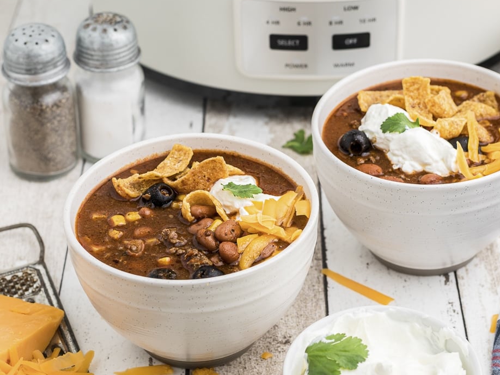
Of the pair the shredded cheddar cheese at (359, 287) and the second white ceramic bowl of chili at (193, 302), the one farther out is the shredded cheddar cheese.
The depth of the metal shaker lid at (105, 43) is eight hundred two millimetres.
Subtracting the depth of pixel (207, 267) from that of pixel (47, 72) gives one hundred fifty-nine millimetres.
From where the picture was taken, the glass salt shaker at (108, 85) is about eight hundred twenty-nine millimetres away.
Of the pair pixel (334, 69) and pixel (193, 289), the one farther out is pixel (334, 69).
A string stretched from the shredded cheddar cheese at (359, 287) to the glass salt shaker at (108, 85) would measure two hundred twenty-seven millimetres.
